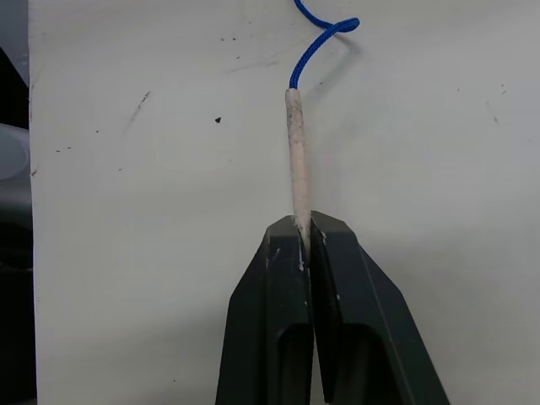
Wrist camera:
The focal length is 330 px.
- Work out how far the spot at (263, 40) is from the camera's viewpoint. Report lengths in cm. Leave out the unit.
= 13.3
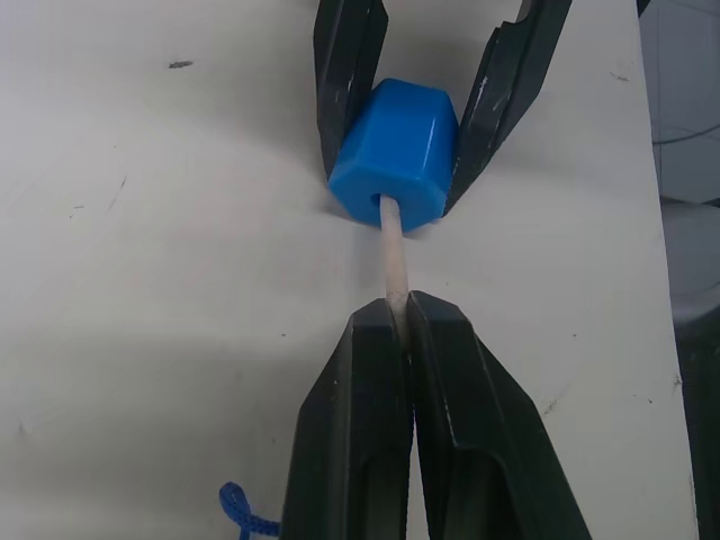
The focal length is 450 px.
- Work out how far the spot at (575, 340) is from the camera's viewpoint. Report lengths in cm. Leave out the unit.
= 12.2
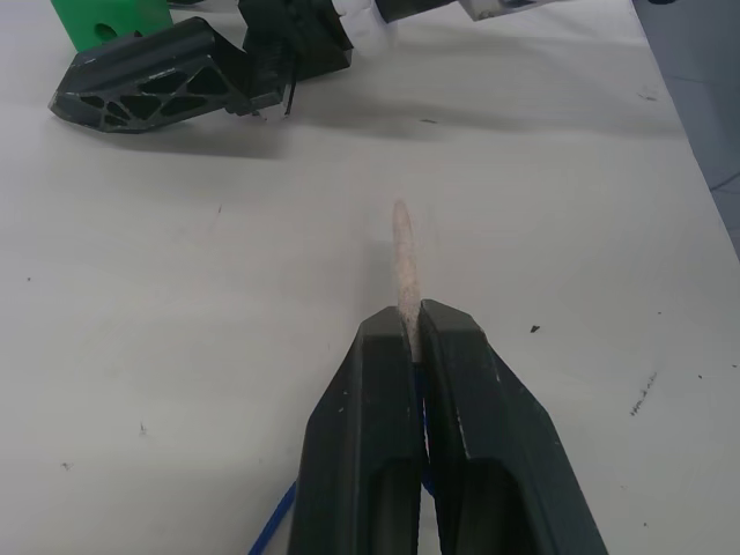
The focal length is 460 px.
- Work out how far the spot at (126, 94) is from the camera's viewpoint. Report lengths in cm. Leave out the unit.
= 14.7
